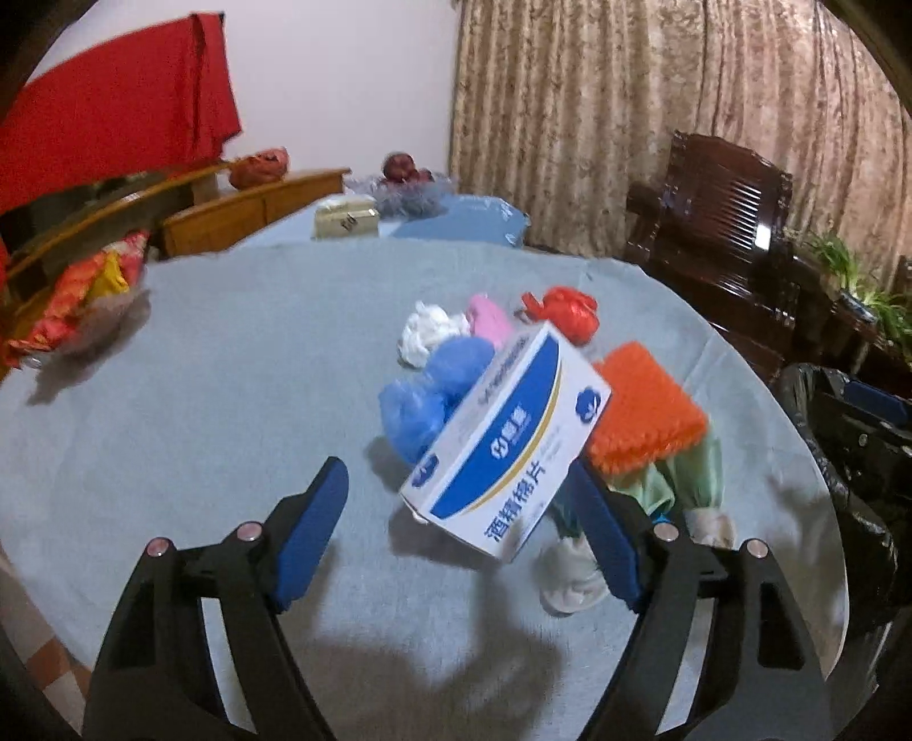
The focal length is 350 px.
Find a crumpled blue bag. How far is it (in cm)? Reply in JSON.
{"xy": [434, 388], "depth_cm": 18.4}
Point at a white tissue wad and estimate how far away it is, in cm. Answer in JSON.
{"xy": [425, 334], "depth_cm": 27.7}
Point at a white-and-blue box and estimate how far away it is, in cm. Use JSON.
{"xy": [501, 439], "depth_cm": 14.5}
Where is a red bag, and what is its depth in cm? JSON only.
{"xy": [566, 311], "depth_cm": 30.7}
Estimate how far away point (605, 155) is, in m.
1.682
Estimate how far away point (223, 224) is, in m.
0.933
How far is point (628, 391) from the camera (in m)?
0.188
